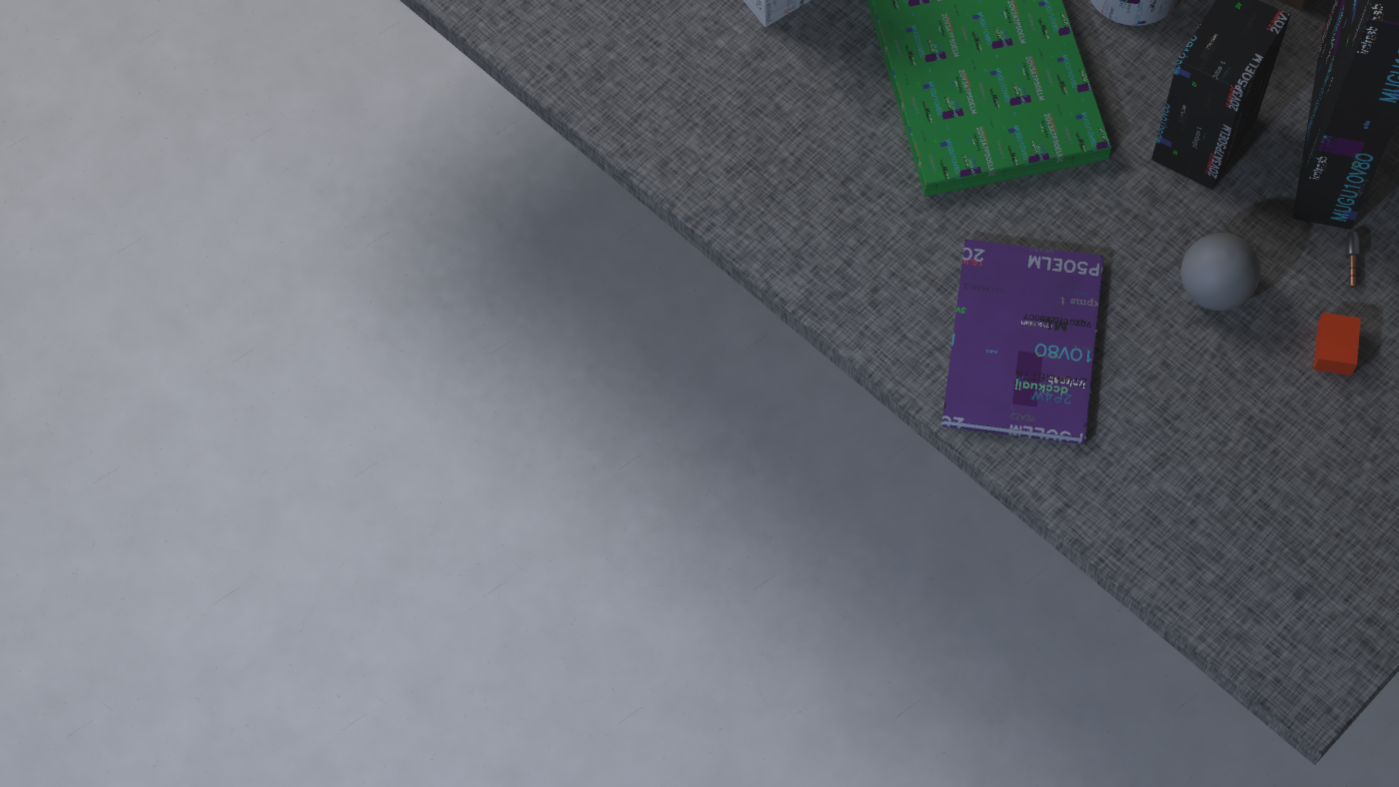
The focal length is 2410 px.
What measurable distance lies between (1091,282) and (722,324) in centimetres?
80.5

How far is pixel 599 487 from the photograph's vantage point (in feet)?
8.984

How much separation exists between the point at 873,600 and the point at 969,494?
6.64 inches

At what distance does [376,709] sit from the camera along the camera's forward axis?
263.4cm

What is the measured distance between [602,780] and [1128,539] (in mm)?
811

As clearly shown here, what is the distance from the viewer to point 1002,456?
6.650 ft

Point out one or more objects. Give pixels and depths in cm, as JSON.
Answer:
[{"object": "block", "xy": [1337, 344], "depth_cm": 203.8}, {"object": "plug", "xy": [1352, 256], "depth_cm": 208.7}]

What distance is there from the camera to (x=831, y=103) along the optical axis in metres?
2.183

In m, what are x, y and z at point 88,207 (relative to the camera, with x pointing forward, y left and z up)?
(2.922, 0.742, 0.226)

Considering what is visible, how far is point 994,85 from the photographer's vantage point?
2157 mm

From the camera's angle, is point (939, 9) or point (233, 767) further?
point (233, 767)

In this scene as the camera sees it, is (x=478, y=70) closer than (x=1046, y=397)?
No

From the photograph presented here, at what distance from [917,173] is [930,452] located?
65.6cm

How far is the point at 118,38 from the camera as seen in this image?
9.929ft

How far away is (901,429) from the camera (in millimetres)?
2756

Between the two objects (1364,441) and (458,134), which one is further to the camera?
(458,134)

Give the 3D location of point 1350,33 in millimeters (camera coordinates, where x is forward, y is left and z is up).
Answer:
(1944, -526, 291)

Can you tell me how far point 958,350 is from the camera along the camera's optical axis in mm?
2057
